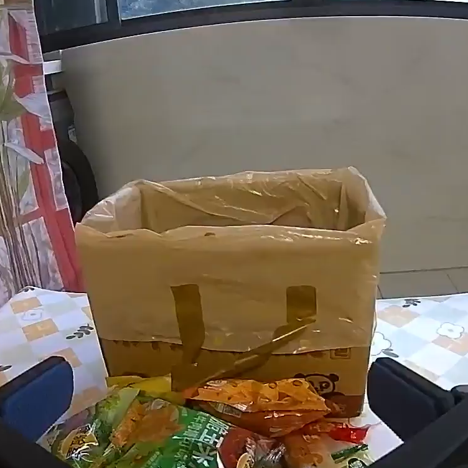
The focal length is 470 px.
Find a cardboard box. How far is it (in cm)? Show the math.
Pixel: (251, 276)
Edge pixels: (81, 263), (377, 295)
Apparent size = √((377 − 81)² + (295 − 263)²) = 298 px
Real size ≈ 29.5 cm
Depth = focal length × real size ÷ apparent size = 470 × 29.5 ÷ 298 = 46.5 cm
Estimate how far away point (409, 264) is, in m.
1.743
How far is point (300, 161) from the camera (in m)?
1.634
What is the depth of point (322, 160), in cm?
162.5
